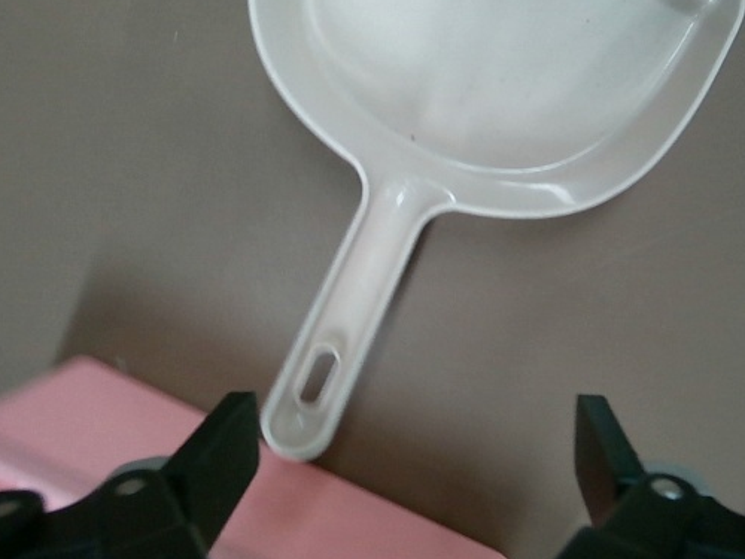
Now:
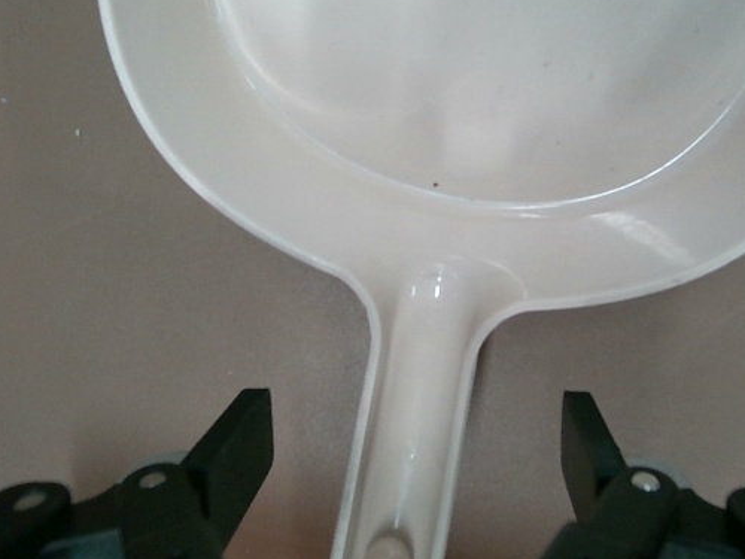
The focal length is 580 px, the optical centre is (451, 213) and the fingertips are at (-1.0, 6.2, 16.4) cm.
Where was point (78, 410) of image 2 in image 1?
[106, 239]
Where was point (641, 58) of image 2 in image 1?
[561, 93]
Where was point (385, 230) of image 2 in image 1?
[376, 154]
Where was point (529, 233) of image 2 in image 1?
[466, 182]
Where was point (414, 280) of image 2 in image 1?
[390, 183]
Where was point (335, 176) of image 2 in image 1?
[350, 114]
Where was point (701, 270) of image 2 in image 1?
[577, 208]
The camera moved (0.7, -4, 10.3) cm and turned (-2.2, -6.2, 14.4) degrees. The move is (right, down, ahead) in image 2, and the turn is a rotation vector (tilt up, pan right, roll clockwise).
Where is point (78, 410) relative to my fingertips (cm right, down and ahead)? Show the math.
Match in image 1: (106, 239)
Lens distortion: small
With the camera's turn undone = (106, 239) rotated by (2.2, 6.2, -14.4) degrees = (200, 289)
Shift in x = 200 - 78 = 122 px
Pixels from centre = 200 - 451 = -251 px
Depth = (focal length * move right - pixels from centre * move ahead) / shift = (580 * 0.7 - (-251) * 10.3) / 122 = (406 - (-2585.3)) / 122 = 2991.3 / 122 = 24.5 cm
Right of the camera ≈ -16.0 cm
Down from the camera ≈ 8.5 cm
Offset = (right, down, depth) - fingertips = (-16.0, 8.5, 24.5) - (-1.0, 6.2, 16.4) = (-15.0, 2.3, 8.1) cm
Between the fingers? no
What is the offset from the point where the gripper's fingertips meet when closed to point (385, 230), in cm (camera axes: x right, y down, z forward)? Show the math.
Match in image 1: (376, 154)
Lens distortion: small
With the camera's turn undone = (376, 154) rotated by (2.2, 6.2, -14.4) degrees = (423, 145)
Shift in y = 145 - 230 = -85 px
Pixels from centre = 145 - 213 = -68 px
Depth = (focal length * move down - pixels from centre * move ahead) / shift = (580 * (-4) - (-68) * 10.3) / (-85) = (-2320 - (-700.4)) / (-85) = -1619.6 / (-85) = 19.1 cm
Right of the camera = (x - centre x) * depth / focal length = (385 - 451) * 19.1 / 580 = -2.2 cm
Down from the camera = (y - centre y) * depth / focal length = (230 - 213) * 19.1 / 580 = 0.6 cm
Offset = (right, down, depth) - fingertips = (-2.2, 0.6, 19.1) - (-1.0, 6.2, 16.4) = (-1.2, -5.6, 2.7) cm
Between the fingers? no
